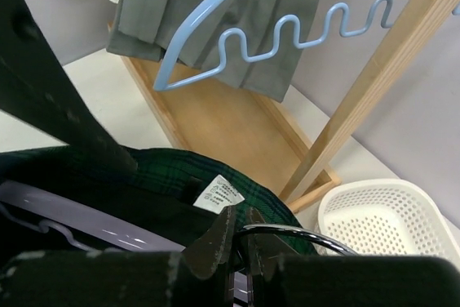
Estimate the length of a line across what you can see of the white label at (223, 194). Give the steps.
Real size ≈ 2.7 cm
Edge pixels: (208, 210), (232, 186)
Size in pixels = √((232 - 208)² + (210 - 186)²) = 34 px
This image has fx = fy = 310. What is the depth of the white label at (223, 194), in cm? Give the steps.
Distance from the camera = focal length × real size / size in pixels = 310 × 2.7 / 34 = 24.6 cm
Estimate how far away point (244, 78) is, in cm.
49.4
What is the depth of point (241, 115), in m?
0.717
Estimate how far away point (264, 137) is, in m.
0.700
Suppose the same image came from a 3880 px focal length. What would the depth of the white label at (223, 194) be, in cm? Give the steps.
Distance from the camera = focal length × real size / size in pixels = 3880 × 2.7 / 34 = 308.1 cm
